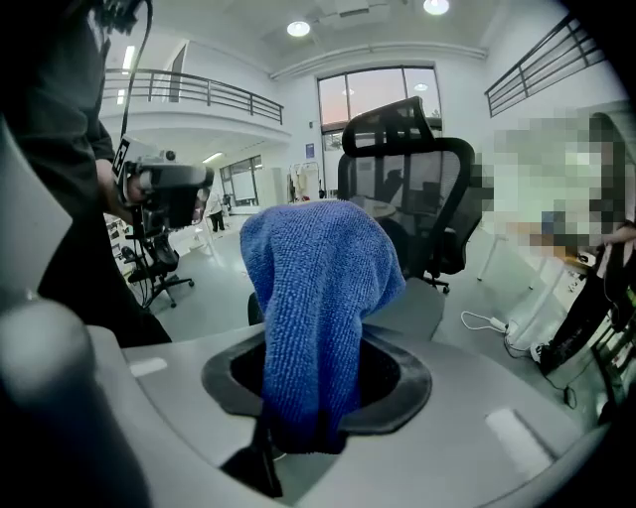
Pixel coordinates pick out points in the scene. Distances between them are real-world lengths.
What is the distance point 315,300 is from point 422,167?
1.446ft

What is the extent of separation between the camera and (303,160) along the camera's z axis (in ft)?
14.18

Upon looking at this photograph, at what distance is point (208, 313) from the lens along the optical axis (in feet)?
3.81

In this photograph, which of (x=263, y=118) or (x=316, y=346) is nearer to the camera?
(x=316, y=346)

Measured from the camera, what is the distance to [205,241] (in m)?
2.75

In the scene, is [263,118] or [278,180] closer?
[263,118]

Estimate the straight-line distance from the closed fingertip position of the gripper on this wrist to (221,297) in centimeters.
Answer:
169.3

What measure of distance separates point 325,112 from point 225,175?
15.969 feet

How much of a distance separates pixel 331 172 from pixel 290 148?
5.193 ft

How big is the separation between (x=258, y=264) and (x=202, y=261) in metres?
2.78

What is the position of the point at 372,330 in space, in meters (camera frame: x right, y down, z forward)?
(0.033, 0.051, 0.081)

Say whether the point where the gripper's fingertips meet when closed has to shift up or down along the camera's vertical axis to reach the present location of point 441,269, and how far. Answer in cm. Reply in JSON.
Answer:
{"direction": "down", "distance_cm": 11.2}

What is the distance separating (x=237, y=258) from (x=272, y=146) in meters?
4.31

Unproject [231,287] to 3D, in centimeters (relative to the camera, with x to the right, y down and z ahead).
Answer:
(-98.8, 45.8, 153.2)

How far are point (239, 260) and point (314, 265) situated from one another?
2.39m

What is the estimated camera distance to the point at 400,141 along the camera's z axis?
33.8 cm

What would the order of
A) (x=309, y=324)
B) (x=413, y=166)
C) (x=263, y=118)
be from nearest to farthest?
(x=309, y=324) → (x=413, y=166) → (x=263, y=118)

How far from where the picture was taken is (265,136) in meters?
3.55

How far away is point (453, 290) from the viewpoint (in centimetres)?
120.1

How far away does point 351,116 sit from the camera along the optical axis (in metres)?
3.39

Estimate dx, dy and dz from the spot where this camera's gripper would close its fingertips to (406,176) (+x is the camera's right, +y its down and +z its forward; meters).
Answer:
(0.258, -0.254, 0.257)

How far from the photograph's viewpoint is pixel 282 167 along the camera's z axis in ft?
15.24

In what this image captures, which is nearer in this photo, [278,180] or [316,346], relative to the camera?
[316,346]

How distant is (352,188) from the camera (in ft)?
1.86

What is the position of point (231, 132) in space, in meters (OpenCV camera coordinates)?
(-2.042, -2.699, 2.708)

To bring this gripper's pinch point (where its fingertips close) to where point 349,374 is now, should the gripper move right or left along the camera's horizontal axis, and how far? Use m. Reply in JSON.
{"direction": "right", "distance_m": 0.024}

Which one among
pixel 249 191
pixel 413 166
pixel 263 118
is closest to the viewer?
pixel 413 166
